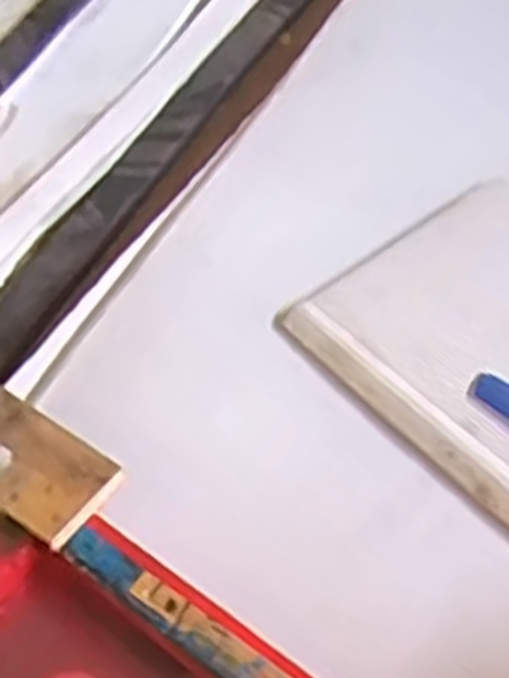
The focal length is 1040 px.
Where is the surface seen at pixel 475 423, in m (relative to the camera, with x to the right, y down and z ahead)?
(0.149, 0.058, 0.701)

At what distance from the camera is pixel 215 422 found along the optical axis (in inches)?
29.76

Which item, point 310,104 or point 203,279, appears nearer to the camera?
point 203,279

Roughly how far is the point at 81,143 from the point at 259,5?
27.0 centimetres

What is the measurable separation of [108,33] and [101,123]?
13.8 centimetres

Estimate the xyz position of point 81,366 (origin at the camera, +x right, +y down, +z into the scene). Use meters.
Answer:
(-0.129, 0.021, 0.779)

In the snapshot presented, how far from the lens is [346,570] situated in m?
0.68

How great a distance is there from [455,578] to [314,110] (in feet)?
1.52

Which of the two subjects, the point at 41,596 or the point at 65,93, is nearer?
the point at 41,596

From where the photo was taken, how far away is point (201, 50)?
1.08 metres

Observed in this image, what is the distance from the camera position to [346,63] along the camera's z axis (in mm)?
974

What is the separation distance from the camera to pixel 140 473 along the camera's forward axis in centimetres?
73.4

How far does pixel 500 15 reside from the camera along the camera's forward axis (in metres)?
1.06

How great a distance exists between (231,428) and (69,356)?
0.14 metres

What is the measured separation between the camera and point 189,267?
817mm

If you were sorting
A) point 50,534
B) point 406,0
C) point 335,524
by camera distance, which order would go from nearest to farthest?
point 50,534, point 335,524, point 406,0

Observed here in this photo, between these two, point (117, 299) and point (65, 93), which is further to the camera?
point (65, 93)

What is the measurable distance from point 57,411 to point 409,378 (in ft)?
0.84

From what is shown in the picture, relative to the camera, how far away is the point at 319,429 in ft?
2.42

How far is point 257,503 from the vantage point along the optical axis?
718 mm

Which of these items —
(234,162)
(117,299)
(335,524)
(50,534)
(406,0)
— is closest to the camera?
(50,534)

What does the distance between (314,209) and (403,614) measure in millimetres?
362

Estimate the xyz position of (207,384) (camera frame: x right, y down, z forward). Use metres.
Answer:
(-0.035, 0.034, 0.771)
